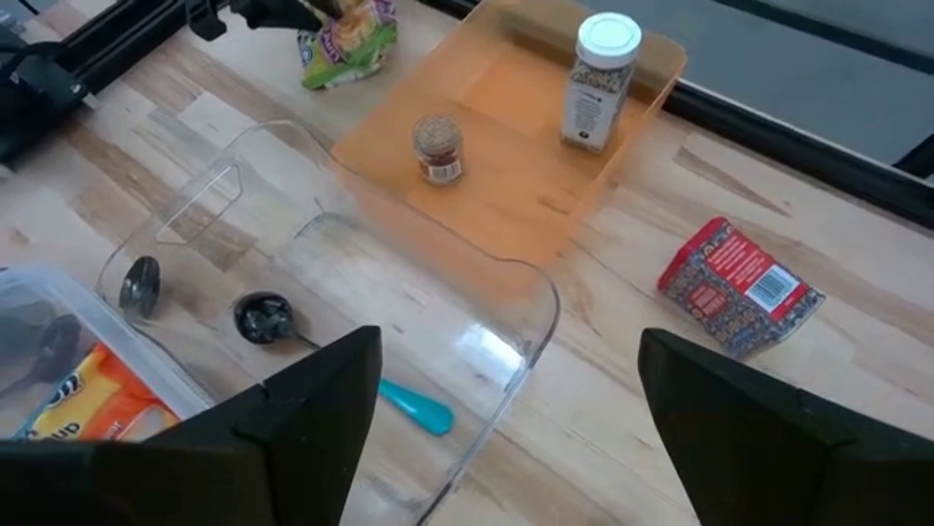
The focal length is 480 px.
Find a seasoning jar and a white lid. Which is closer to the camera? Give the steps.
Seasoning jar: pixel (435, 133), depth: about 38.7 cm
White lid: pixel (607, 34), depth: about 34.2 cm
Depths: 34.2 < 38.7
Closer: white lid
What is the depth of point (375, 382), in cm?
10.3
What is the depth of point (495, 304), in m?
0.38
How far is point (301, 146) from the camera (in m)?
0.46
